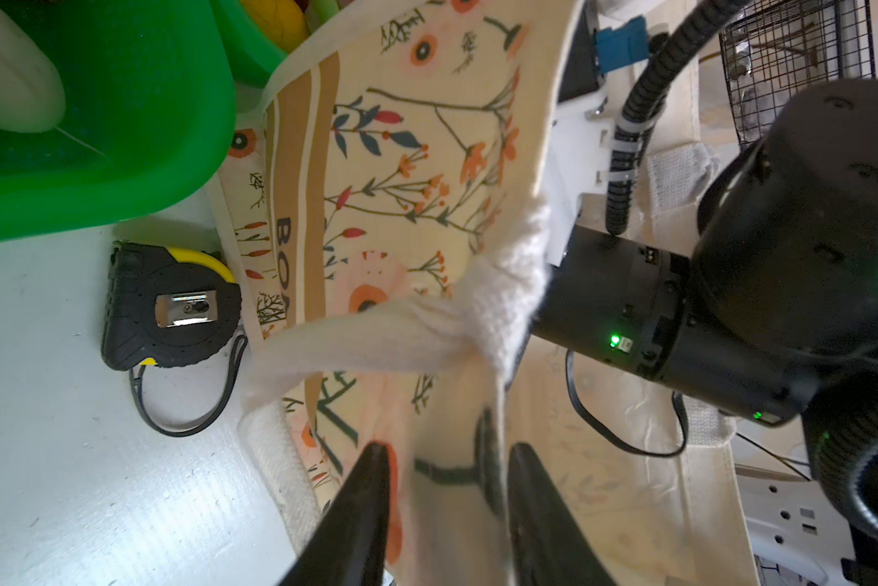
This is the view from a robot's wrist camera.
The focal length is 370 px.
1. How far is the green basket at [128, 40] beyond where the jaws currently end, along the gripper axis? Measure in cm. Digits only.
17.5
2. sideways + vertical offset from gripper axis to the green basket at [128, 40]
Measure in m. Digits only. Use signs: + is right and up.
[-0.177, 0.095]
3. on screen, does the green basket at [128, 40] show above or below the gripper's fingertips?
above
